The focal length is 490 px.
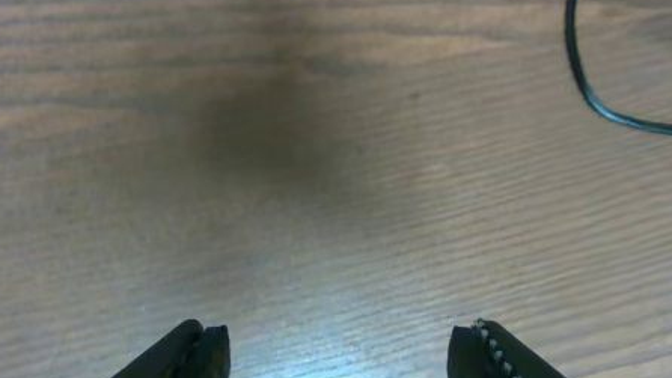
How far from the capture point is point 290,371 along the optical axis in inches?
8.37

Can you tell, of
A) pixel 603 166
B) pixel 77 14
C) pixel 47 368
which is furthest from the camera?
pixel 603 166

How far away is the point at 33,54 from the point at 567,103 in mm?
257

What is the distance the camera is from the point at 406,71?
0.786 feet

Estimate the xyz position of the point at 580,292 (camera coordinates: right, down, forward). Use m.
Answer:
(0.117, 0.050, 0.234)

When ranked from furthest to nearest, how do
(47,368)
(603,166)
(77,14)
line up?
(603,166)
(77,14)
(47,368)

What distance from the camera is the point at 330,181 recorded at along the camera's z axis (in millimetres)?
227

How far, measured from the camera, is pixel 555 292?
23.2 centimetres

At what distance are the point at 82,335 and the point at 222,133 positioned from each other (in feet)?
0.339

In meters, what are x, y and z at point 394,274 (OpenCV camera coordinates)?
(0.026, 0.039, 0.224)

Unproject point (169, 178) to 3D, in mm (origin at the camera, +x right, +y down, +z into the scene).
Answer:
(-74, -5, 218)

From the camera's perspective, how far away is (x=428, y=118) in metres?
0.237

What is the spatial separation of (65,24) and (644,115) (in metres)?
0.290

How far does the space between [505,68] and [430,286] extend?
0.382 ft

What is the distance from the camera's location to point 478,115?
0.790 feet

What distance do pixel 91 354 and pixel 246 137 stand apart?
0.368 feet

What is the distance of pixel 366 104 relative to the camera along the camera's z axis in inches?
9.24

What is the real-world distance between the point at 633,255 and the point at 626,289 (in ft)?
0.058

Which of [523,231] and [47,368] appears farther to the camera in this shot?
[523,231]

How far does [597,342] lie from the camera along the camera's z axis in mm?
231

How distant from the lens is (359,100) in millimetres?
234

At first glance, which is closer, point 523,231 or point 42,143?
point 42,143
